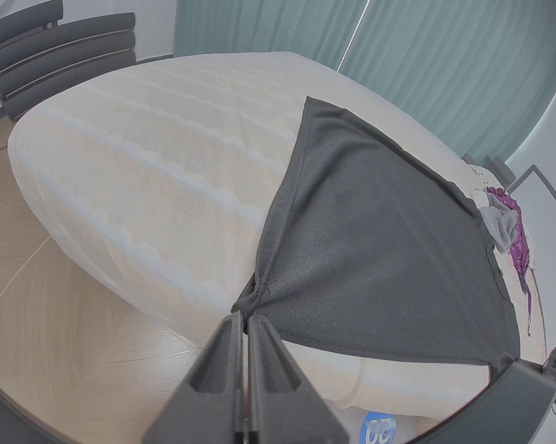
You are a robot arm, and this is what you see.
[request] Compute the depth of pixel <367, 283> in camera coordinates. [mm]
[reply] Approx. 155 millimetres.
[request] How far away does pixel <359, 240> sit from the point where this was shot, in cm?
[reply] Approx. 17.9 centimetres.
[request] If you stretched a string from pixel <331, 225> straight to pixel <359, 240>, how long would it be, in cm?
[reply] Approx. 3.2 centimetres.
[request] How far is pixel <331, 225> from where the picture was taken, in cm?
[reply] Approx. 17.6 centimetres.
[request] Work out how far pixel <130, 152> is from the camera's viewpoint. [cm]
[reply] Approx. 15.2 centimetres.
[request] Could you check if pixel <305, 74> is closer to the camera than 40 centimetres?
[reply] Nope.
